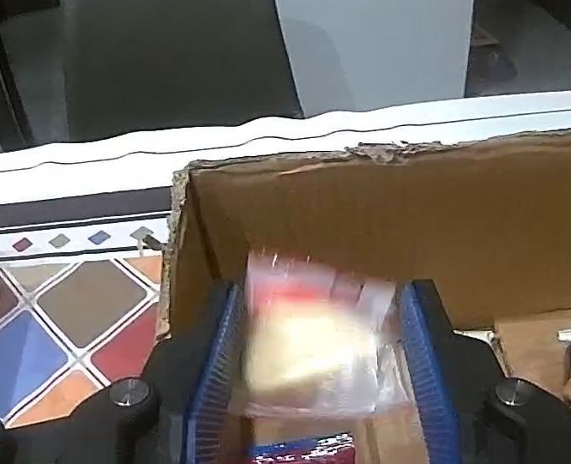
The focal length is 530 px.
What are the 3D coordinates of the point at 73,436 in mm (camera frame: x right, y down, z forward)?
(-32, 32, 72)

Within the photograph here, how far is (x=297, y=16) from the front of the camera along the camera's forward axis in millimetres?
1208

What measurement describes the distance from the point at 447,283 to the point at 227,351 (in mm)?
199

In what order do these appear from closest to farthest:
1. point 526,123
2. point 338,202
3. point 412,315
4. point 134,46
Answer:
point 412,315 < point 338,202 < point 526,123 < point 134,46

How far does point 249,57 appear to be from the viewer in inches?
34.51

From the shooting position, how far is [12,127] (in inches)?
56.81

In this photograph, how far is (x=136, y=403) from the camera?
80 millimetres

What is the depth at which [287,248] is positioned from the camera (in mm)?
250

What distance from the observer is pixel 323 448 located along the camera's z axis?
244 mm

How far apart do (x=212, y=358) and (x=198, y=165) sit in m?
0.13

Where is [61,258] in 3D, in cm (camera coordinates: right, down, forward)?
(-18.1, 2.5, 40.0)

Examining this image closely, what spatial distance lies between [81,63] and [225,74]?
0.26 meters

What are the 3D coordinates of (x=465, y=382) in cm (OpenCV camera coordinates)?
(3.0, 2.7, 8.5)

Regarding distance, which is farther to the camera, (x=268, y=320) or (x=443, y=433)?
(x=268, y=320)

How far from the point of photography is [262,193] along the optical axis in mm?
225

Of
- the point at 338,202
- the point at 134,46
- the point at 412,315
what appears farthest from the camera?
the point at 134,46

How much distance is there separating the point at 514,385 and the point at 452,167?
15.6cm

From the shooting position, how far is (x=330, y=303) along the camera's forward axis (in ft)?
0.39

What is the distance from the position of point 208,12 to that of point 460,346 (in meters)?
0.86

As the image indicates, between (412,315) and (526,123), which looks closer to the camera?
(412,315)

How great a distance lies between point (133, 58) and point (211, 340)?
85.1cm

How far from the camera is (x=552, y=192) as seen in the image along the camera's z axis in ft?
0.77
